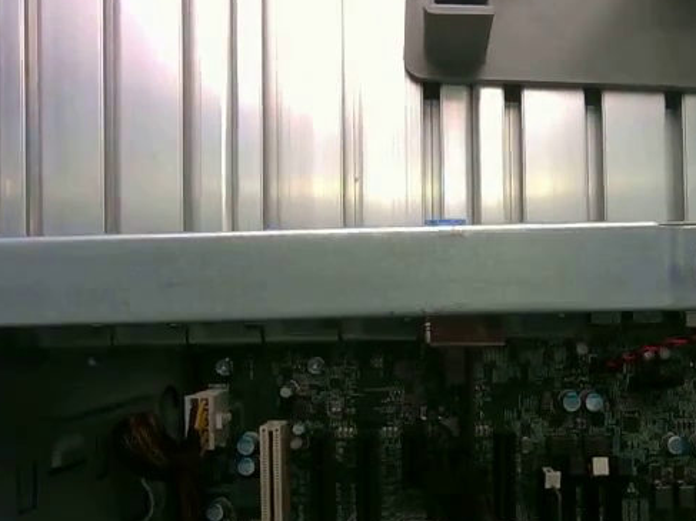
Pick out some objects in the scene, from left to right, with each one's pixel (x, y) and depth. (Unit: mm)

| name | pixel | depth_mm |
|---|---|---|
| silver metal bar | [455, 100] | 277 |
| silver metal bar | [492, 197] | 275 |
| silver metal bar | [555, 134] | 276 |
| blue capacitor | [570, 400] | 248 |
| silver metal bar | [635, 152] | 276 |
| blue capacitor | [672, 443] | 245 |

